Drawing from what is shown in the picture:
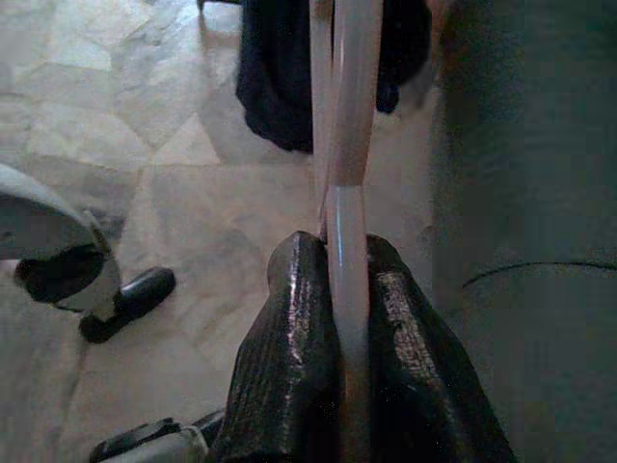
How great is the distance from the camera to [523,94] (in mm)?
483

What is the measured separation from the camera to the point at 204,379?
0.694 m

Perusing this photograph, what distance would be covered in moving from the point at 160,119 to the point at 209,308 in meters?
0.473

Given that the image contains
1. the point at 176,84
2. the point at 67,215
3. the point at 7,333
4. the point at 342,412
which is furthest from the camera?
the point at 176,84

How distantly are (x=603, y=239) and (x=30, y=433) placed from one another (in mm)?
870

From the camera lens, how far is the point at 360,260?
69mm

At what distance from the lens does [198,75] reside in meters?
0.971

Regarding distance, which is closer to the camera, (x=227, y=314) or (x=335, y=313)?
(x=335, y=313)

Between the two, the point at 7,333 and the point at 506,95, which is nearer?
the point at 506,95

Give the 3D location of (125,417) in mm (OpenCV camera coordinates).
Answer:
(-314, 323, 662)

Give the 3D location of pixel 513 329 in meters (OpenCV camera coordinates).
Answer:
(0.213, 0.104, 0.400)

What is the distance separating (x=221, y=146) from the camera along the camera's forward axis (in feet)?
2.920

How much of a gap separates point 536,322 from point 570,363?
0.044 meters

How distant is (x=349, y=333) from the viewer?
6.5cm

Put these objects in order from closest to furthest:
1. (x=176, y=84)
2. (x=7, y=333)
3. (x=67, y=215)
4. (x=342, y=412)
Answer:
1. (x=342, y=412)
2. (x=67, y=215)
3. (x=7, y=333)
4. (x=176, y=84)

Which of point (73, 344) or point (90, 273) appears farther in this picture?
point (73, 344)

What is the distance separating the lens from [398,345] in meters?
0.059

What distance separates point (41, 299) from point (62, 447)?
1.250 feet

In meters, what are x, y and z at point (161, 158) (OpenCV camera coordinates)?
(-0.331, -0.158, 0.867)

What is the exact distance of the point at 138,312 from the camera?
0.714 m

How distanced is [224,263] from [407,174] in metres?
0.463

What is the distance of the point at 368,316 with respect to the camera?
6.7cm

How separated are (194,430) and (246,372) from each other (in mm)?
514
